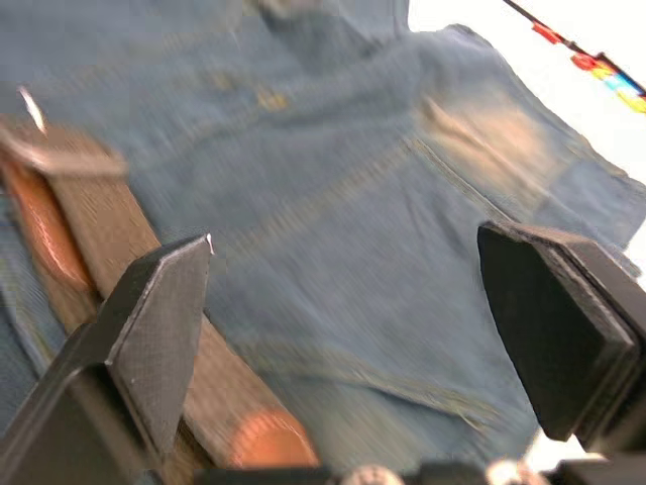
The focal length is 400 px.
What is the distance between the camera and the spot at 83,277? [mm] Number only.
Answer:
138
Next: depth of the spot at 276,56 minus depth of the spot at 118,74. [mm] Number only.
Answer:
65
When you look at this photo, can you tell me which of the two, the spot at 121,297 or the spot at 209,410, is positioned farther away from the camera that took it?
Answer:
spot at 209,410
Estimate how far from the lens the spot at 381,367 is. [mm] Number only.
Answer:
169
